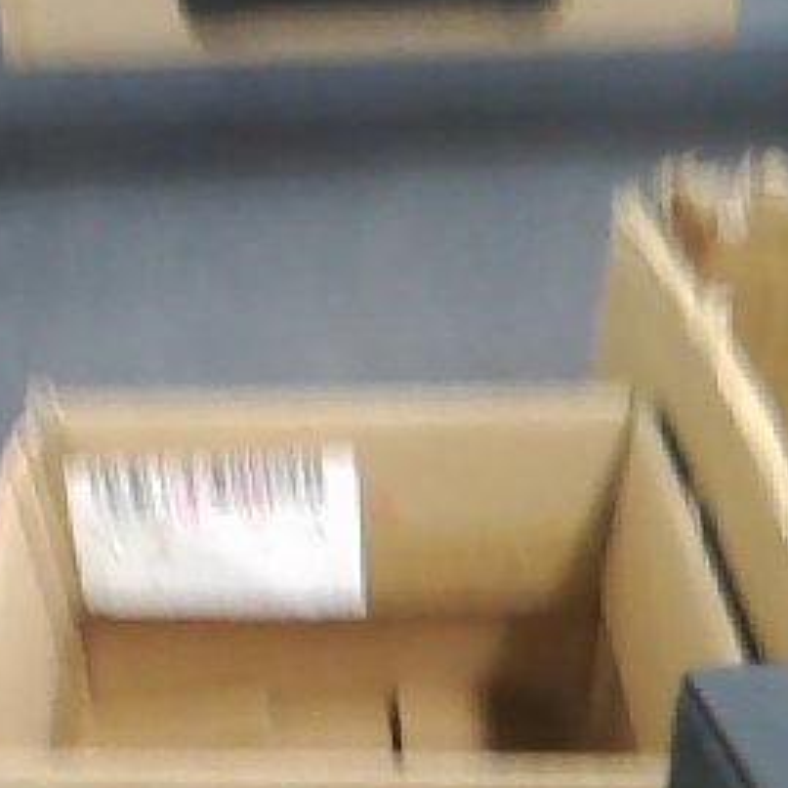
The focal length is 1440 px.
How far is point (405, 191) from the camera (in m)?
0.844
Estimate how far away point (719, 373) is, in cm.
40.6
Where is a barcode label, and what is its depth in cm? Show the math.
Location: (186, 531)
Edges: (74, 533), (361, 533)
Size in the image = 361 - 74 = 287 px
Real size: about 9.8 cm
Distance = focal length * real size / size in the image = 1440 * 9.8 / 287 = 49.2 cm
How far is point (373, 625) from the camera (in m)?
0.513
